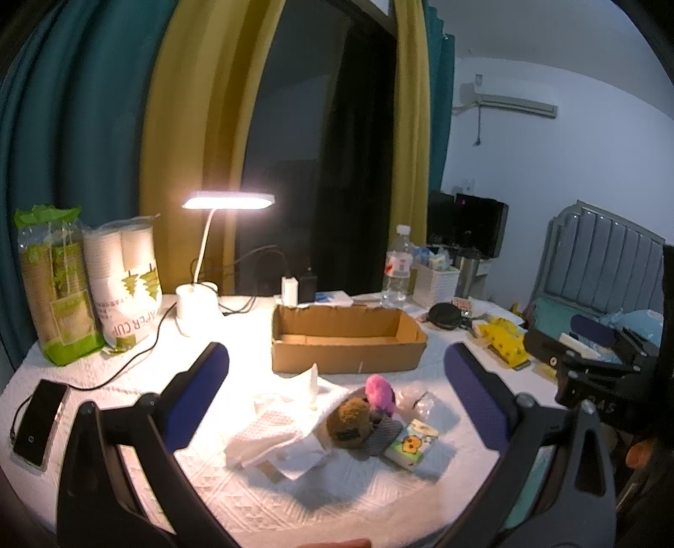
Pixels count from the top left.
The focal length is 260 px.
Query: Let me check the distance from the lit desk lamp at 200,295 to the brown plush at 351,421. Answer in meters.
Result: 0.375 meters
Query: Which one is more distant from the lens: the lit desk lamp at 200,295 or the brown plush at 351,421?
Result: the lit desk lamp
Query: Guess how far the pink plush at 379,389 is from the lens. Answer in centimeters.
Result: 29.7 centimeters
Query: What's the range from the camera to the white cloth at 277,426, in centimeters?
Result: 23.0 centimeters
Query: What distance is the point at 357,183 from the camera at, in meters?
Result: 1.195 meters
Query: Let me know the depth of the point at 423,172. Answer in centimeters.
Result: 115.5 centimeters
